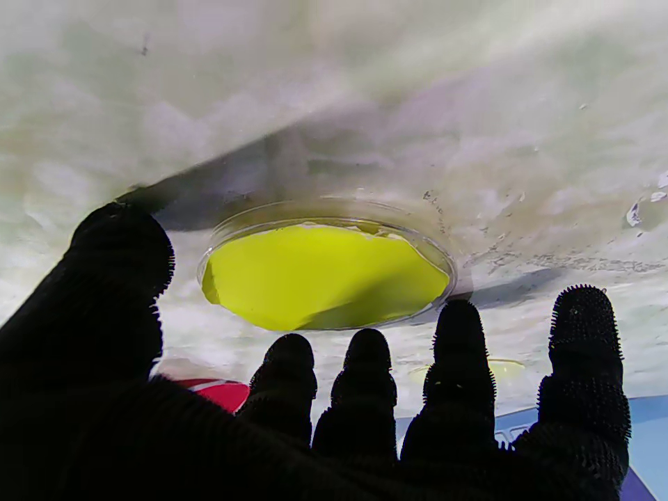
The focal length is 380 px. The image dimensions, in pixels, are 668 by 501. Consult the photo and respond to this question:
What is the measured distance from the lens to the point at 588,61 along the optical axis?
0.223 feet

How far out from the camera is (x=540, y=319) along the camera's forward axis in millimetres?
187

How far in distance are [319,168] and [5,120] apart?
0.07m

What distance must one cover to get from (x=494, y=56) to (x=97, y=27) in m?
0.07

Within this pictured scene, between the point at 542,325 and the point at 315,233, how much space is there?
14.8 cm

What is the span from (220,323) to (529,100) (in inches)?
6.38

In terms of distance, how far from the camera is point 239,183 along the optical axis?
0.10 meters

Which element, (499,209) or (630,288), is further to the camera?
(630,288)

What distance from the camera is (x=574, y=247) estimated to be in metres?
0.12

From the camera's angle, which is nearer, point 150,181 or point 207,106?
point 207,106

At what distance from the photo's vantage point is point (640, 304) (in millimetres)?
170

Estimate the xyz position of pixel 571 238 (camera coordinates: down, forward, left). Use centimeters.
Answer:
(-0.4, 12.1, -7.8)

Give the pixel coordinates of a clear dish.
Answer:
(327, 272)

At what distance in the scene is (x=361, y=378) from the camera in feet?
0.45

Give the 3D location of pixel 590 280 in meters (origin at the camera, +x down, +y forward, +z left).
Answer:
(0.012, 0.149, -0.104)

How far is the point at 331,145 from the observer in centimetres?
8.7

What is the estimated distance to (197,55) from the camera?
0.224ft

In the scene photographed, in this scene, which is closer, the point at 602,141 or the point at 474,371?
the point at 602,141
